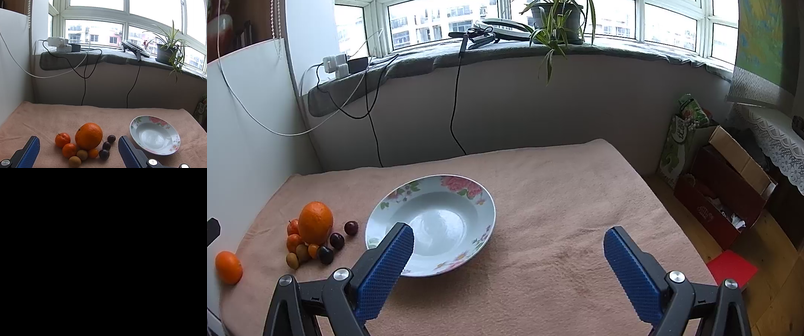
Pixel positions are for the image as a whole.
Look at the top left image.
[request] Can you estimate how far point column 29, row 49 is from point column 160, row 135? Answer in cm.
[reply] 65.8 centimeters.
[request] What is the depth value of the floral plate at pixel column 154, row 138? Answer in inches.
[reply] 13.7 inches.
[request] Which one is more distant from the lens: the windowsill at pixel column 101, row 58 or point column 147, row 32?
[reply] Point column 147, row 32.
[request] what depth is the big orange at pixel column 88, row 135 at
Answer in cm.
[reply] 26.4 centimeters.
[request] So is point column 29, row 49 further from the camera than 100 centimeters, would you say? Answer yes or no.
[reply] No.
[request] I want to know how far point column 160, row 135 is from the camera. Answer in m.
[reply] 0.360 meters.
